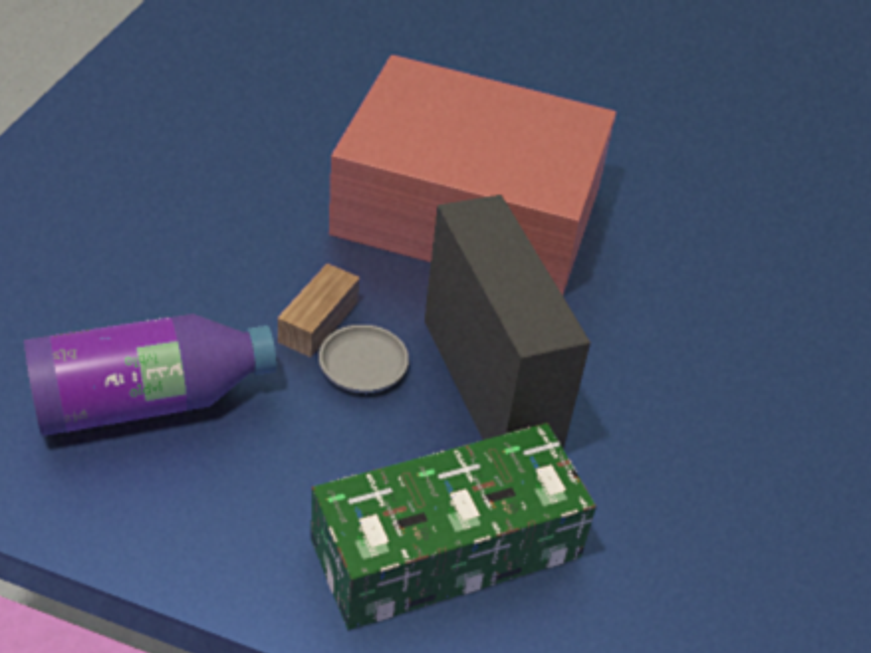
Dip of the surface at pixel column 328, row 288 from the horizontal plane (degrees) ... 0 degrees
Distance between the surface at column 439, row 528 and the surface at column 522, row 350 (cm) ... 11.2 centimeters
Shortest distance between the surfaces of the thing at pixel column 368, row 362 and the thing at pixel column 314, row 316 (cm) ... 0.5 centimeters
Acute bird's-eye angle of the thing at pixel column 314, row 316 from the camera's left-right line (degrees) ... 62 degrees
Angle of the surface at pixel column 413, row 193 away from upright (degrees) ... 0 degrees
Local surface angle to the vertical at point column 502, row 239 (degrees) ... 90 degrees
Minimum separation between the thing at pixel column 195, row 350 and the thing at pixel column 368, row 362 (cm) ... 3.2 centimeters
